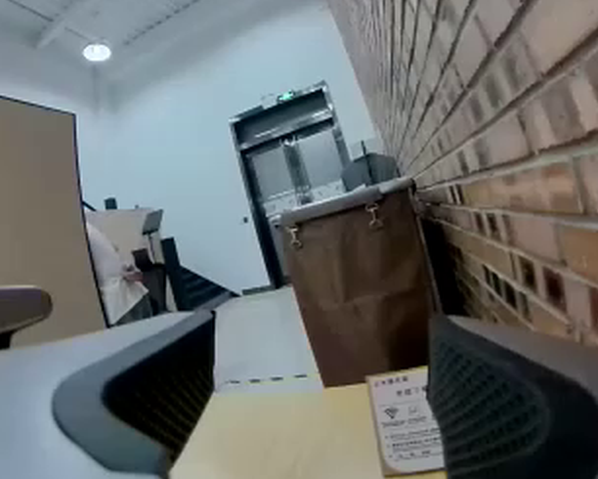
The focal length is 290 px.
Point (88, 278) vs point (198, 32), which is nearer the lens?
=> Point (88, 278).
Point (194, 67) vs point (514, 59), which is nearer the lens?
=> Point (514, 59).
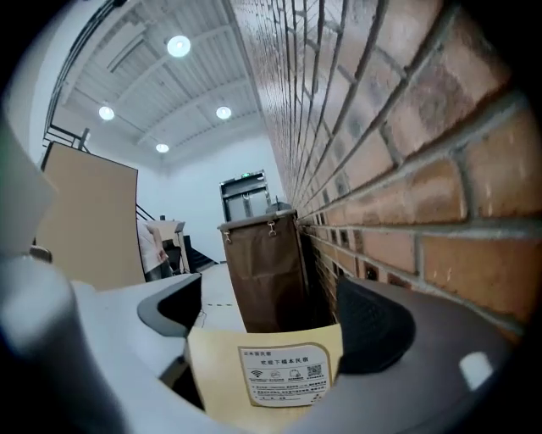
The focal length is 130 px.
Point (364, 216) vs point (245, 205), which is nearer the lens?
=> Point (364, 216).
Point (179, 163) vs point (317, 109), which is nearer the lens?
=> Point (317, 109).
